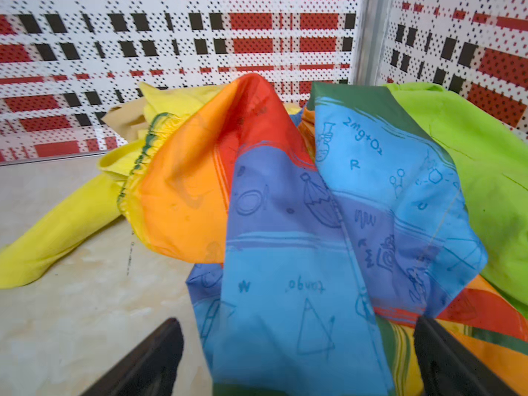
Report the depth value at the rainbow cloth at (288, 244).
106 mm or so.
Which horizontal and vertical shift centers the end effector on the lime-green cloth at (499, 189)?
140 mm to the right and 11 mm up should do it.
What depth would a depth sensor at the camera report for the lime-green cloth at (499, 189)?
About 173 mm from the camera.
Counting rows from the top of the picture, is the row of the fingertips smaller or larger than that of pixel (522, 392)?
The row number is smaller for the fingertips.
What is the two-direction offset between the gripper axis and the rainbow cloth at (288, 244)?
It needs 4 mm to the left and 21 mm up.
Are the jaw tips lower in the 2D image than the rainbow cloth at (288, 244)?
Yes.
